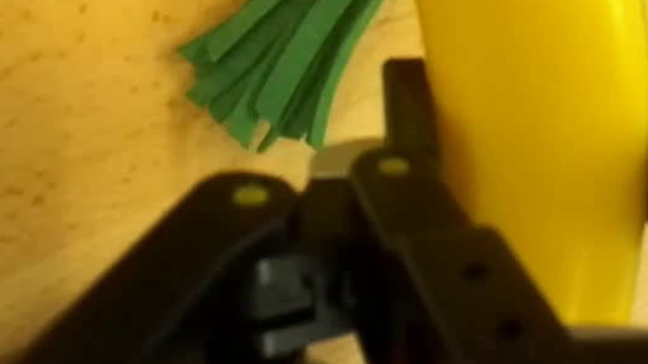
(1) What's the z-distance of the spot at column 76, row 126 from the camera? Use centimeters.
Solution: 22.7 cm
(2) Estimate depth: the spot at column 584, row 149. Use centimeters.
Solution: 13.5 cm
(3) Which one is less deep in the scene, the spot at column 598, row 14 or the spot at column 193, row 129?
Solution: the spot at column 598, row 14
